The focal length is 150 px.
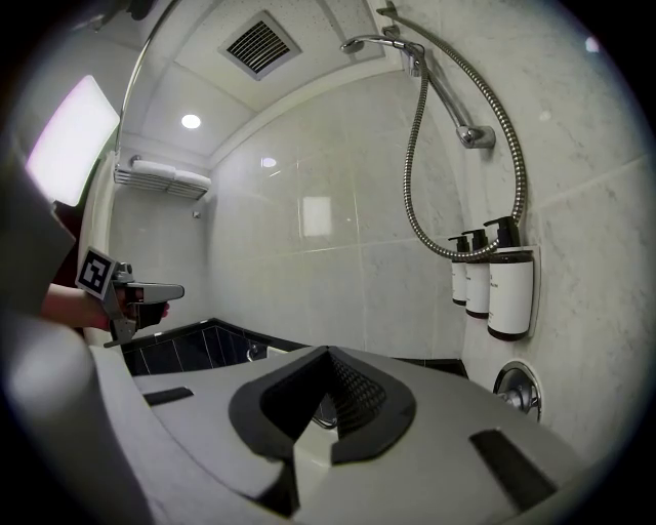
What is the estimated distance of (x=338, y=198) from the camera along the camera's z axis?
1.735ft

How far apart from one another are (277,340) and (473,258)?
2.610ft

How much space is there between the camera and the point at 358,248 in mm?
509

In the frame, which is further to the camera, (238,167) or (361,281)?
(238,167)

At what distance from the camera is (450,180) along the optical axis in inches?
14.53

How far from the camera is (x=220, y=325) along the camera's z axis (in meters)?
0.954

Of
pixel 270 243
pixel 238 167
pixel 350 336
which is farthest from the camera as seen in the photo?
pixel 238 167

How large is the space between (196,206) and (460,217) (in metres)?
1.533

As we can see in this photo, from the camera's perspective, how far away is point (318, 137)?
550 millimetres

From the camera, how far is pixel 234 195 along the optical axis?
806 millimetres

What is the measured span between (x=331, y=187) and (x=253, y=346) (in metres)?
0.918

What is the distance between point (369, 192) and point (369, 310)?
0.397 meters

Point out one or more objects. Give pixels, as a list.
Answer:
- towel shelf (165,177)

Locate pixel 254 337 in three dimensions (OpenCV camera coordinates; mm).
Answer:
(-428, 399, 775)

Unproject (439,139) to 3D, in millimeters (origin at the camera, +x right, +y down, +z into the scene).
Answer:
(361, -423, 364)

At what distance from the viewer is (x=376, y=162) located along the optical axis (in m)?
0.462

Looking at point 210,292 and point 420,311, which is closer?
point 420,311

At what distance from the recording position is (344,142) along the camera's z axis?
1.653ft
